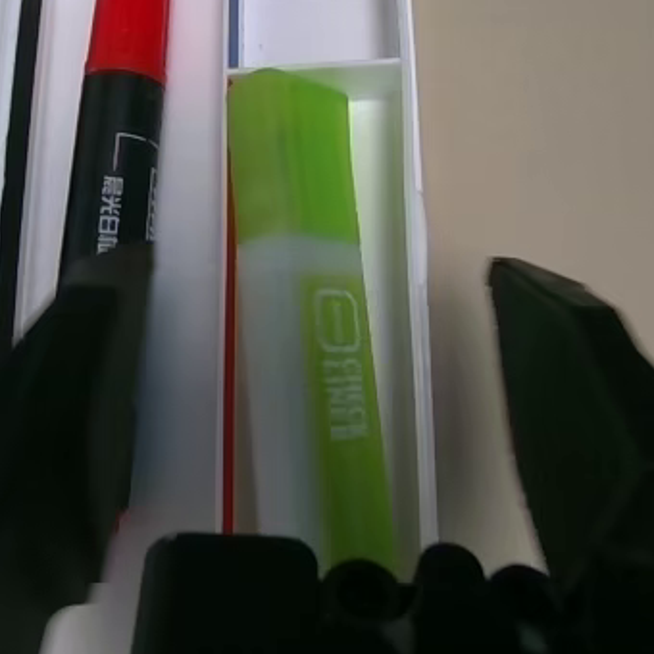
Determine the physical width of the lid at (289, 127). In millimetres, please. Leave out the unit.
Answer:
24
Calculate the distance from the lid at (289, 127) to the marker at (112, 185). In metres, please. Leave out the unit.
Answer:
0.04
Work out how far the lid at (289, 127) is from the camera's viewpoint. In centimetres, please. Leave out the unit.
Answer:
15
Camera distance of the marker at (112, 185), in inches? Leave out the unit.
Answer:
6
